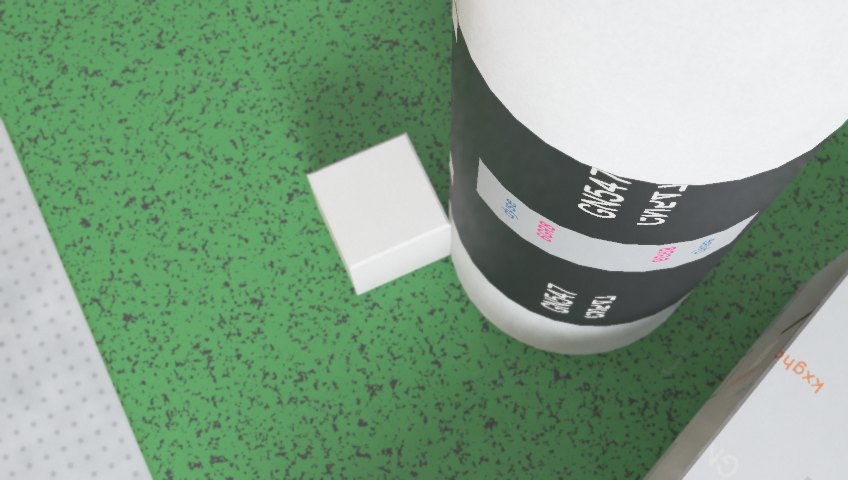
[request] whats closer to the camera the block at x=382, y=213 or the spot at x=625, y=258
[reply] the spot at x=625, y=258
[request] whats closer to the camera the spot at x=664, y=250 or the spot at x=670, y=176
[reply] the spot at x=670, y=176
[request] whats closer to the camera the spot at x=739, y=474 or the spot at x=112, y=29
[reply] the spot at x=739, y=474
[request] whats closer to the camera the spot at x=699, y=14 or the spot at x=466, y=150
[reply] the spot at x=699, y=14
